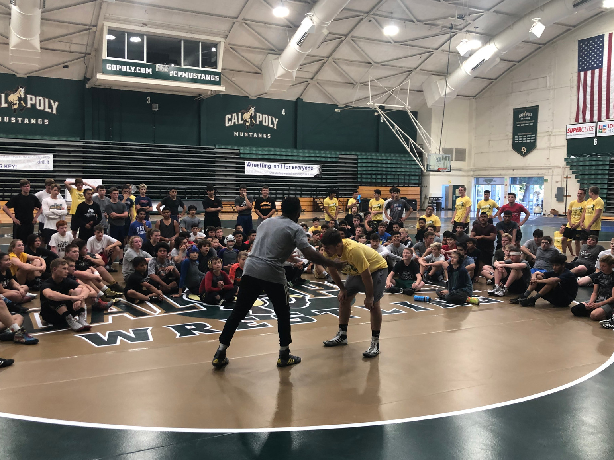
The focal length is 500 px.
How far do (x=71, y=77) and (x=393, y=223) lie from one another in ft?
53.9

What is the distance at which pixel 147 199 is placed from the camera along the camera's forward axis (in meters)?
11.0

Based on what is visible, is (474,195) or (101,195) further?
(474,195)

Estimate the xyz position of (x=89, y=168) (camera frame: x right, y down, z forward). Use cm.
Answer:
(-921, -261, 2096)

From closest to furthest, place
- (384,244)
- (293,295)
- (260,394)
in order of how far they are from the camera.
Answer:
(260,394) < (293,295) < (384,244)

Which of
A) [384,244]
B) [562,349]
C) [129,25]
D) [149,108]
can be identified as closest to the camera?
[562,349]

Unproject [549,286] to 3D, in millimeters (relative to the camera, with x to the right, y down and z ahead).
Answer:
(3623, 849, 7602)

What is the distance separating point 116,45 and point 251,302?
1773 cm

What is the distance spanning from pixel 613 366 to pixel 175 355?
14.6 feet

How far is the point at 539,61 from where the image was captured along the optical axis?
26.1m

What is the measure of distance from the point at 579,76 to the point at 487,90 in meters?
5.31

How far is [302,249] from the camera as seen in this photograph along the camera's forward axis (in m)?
4.53

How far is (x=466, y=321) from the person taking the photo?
678cm

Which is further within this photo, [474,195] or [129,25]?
[474,195]

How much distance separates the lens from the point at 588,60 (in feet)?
78.8

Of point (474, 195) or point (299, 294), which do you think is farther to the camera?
point (474, 195)

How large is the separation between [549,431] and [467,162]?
28152 mm

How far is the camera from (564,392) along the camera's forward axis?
14.5 feet

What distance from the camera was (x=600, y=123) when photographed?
78.4 feet

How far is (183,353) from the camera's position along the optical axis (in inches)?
205

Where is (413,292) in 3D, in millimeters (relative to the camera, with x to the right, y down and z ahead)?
(1764, 1042, 8378)

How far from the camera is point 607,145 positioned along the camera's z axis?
77.6 feet

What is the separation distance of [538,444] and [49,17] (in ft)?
65.7
